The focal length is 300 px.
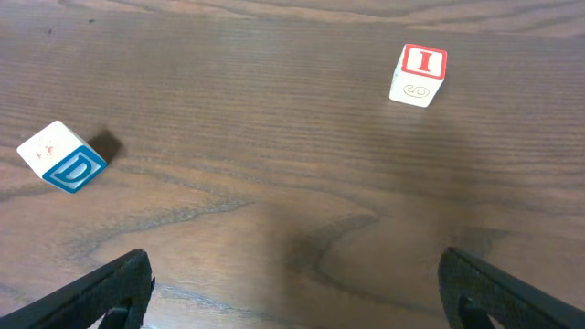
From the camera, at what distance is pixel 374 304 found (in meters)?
0.164

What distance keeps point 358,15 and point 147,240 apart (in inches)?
10.21

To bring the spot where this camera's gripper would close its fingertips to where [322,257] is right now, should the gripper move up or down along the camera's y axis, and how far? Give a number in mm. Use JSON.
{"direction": "down", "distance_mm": 21}

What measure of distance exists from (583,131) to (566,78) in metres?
0.051

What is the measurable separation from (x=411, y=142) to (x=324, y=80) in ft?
0.273

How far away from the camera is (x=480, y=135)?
21.3 centimetres

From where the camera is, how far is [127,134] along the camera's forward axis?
22.1 centimetres

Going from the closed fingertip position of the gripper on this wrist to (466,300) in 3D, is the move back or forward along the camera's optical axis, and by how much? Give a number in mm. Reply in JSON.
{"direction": "back", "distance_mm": 18}

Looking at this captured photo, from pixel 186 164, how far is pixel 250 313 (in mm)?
107

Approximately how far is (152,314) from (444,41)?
30.1 cm

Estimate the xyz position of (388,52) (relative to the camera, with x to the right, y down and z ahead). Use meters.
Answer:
(0.084, -0.095, 0.253)

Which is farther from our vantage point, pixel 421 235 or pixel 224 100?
pixel 224 100

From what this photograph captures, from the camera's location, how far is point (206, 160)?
20.9 cm

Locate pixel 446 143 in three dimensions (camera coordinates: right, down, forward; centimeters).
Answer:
(11.2, -1.4, 21.1)

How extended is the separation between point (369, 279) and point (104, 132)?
0.701 ft

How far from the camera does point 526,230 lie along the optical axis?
18.0 cm

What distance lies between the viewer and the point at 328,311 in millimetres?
163

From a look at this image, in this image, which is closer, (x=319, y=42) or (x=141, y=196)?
(x=141, y=196)

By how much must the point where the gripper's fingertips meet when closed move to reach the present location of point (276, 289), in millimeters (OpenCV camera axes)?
(-7, 37, 74)

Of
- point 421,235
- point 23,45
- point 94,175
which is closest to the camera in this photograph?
point 421,235

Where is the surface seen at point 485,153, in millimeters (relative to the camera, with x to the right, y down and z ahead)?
(137, -7, 206)

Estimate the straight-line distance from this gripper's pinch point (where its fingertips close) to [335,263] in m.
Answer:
0.088

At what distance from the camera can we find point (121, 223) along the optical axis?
0.190 meters

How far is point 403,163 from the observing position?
0.204 meters

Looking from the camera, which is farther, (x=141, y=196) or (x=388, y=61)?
(x=388, y=61)

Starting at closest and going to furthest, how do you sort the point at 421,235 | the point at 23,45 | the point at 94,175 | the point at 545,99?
the point at 421,235, the point at 94,175, the point at 545,99, the point at 23,45

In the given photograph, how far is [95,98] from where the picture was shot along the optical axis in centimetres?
23.8
